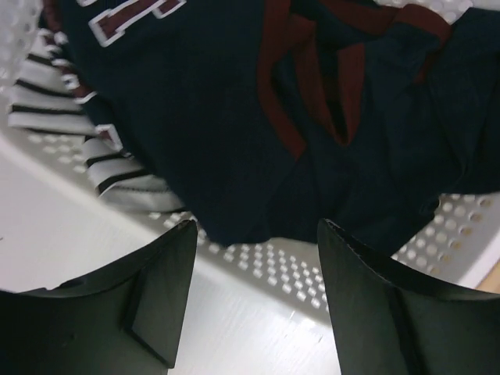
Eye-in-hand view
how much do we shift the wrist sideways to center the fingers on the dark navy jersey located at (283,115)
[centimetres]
Maybe 1.9 centimeters right.
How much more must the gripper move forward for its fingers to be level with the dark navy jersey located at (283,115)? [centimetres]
About 9.2 centimeters.
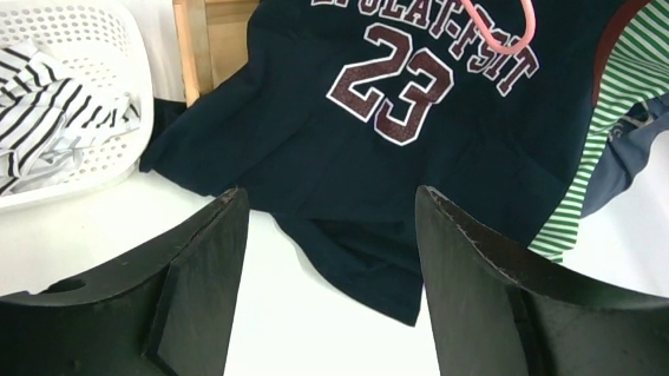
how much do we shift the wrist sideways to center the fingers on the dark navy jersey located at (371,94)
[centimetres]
Maybe 4.5 centimeters right.
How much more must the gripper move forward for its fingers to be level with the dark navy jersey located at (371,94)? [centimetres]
About 29.8 centimeters.
